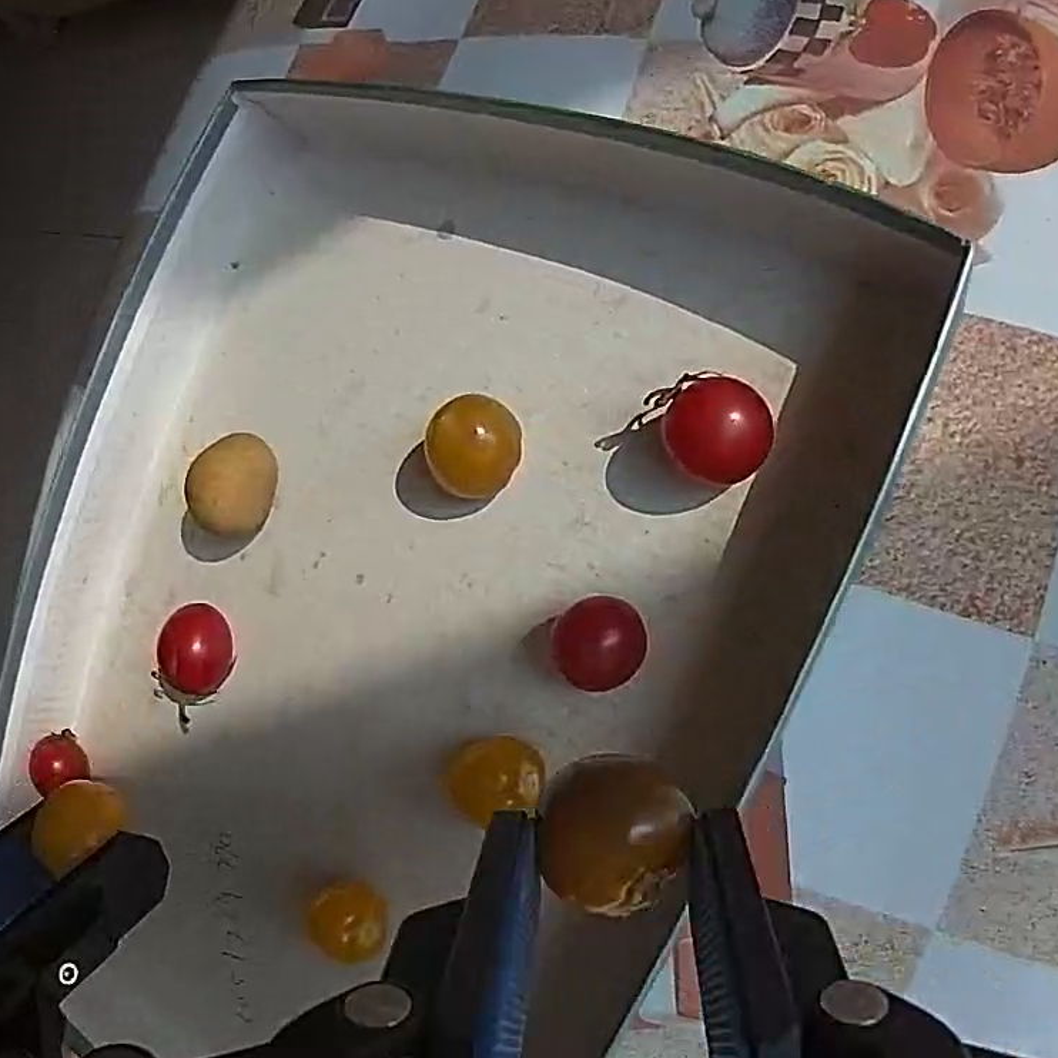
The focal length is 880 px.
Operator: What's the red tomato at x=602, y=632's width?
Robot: Close to 0.8 in.
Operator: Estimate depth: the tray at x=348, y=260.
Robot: Approximately 8.9 in.
